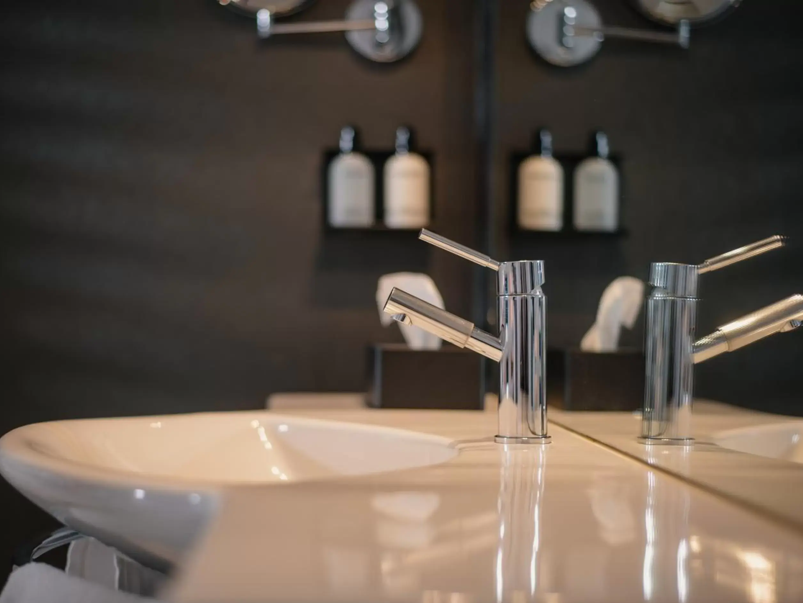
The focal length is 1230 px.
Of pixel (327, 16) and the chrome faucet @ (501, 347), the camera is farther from pixel (327, 16).
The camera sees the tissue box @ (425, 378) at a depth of 1.58 metres.
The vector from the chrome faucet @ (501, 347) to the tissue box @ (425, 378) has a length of 0.38 metres.
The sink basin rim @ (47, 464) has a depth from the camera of 0.94 metres.
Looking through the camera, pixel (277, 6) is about 1.94 metres away.
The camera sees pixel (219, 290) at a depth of 1.98 metres.
